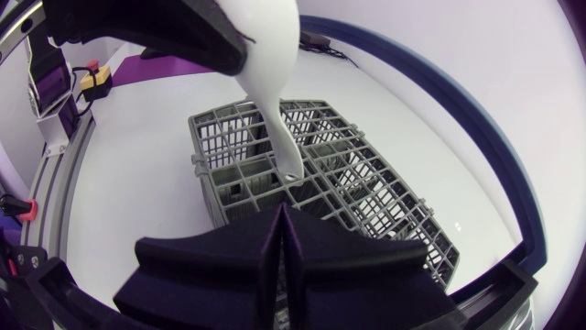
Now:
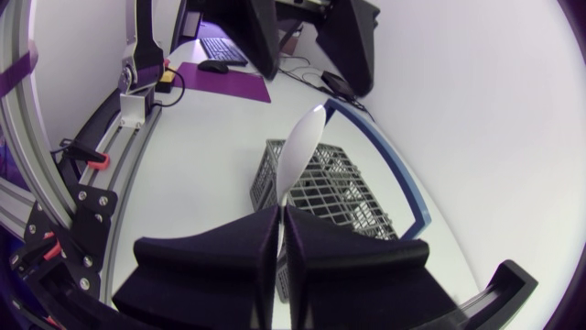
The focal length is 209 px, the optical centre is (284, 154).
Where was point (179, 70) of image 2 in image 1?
[120, 67]
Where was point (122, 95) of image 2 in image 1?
[38, 122]
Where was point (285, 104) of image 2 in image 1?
hidden
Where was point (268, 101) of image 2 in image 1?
hidden
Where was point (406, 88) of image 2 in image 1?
[387, 24]
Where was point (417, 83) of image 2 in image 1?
[398, 16]
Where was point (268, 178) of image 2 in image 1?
[206, 182]
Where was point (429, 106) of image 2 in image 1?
[420, 39]
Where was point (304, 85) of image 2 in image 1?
hidden
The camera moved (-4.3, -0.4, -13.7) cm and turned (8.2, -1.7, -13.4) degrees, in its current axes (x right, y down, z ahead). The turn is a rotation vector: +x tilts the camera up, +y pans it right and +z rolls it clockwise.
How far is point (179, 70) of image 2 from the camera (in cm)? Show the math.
Match in image 1: (120, 67)
Lens distortion: too large to triangulate
Estimated depth: about 65.6 cm
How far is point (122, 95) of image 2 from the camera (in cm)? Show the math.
Match in image 1: (38, 122)
Lens distortion: too large to triangulate
Estimated depth: about 29.3 cm
